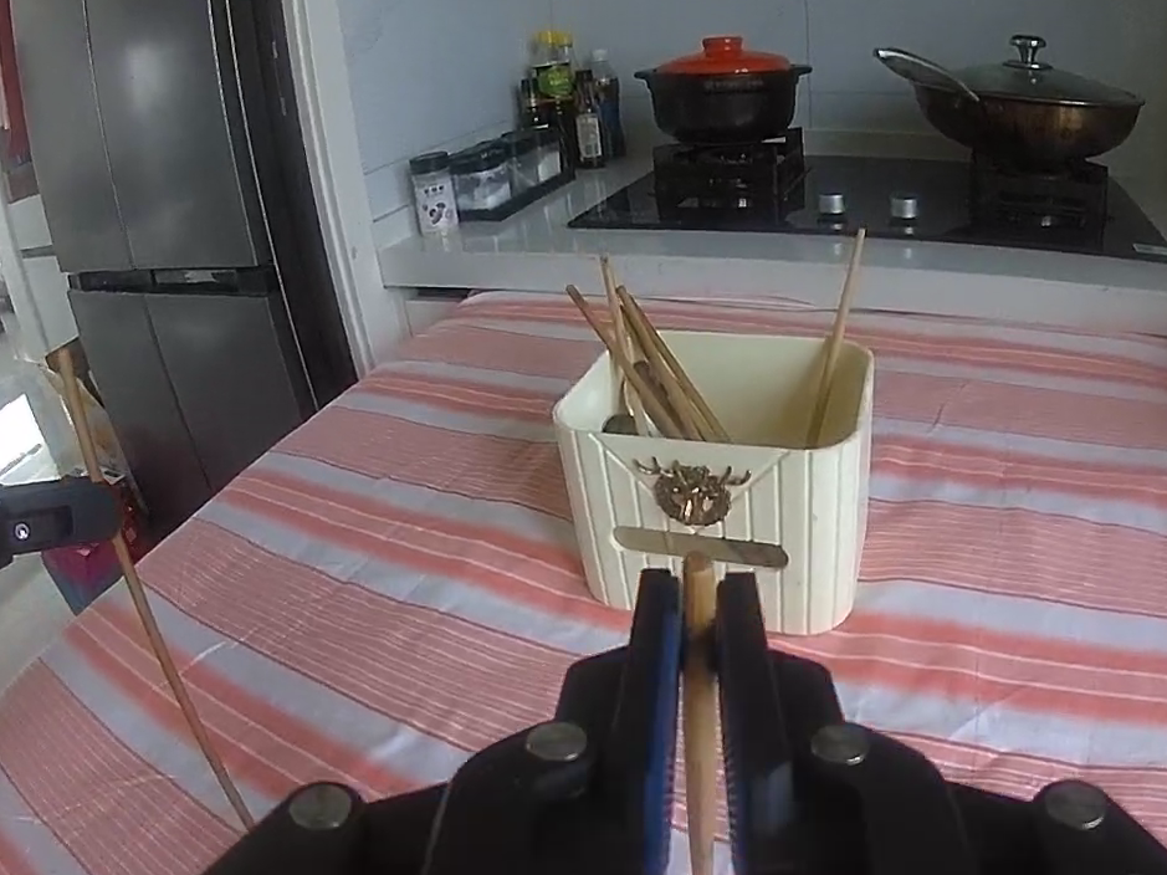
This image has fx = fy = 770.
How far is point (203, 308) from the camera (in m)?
1.074
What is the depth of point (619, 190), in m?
1.100
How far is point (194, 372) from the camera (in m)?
1.168
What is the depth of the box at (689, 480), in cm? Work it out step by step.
Real size ≈ 15.8 cm
Edges: (565, 475), (868, 488)
Apparent size = √((868 − 565)² + (488 − 475)²) = 303 px
Distance from the camera = focal length × real size ÷ apparent size = 770 × 15.8 ÷ 303 = 40.2 cm
